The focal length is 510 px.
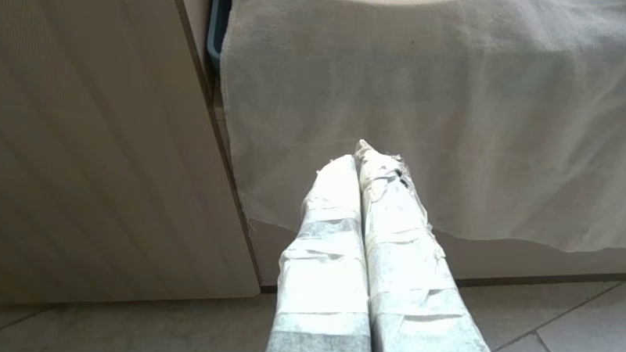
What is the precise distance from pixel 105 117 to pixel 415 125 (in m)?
0.236

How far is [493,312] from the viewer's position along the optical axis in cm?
69.9

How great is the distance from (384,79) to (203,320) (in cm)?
49.1

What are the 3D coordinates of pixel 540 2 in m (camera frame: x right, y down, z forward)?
(0.162, -0.123, 0.358)

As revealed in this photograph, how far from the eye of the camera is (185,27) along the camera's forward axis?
313mm

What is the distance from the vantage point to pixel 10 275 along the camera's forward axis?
609mm

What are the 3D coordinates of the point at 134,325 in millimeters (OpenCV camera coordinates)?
(-257, 216, 710)

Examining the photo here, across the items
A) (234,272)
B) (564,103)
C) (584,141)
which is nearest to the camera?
(564,103)

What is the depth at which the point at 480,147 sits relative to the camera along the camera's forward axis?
0.418 meters

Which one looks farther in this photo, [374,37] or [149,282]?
[149,282]

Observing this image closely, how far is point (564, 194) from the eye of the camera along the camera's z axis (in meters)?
0.477

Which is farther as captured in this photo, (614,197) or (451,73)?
(614,197)

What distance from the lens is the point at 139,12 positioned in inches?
11.67

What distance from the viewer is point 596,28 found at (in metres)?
0.360

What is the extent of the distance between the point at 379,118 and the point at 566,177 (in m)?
0.195

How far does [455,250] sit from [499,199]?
0.439 ft

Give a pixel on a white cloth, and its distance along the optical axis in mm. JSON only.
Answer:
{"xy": [480, 108], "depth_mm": 382}

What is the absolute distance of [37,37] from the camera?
30.8 centimetres
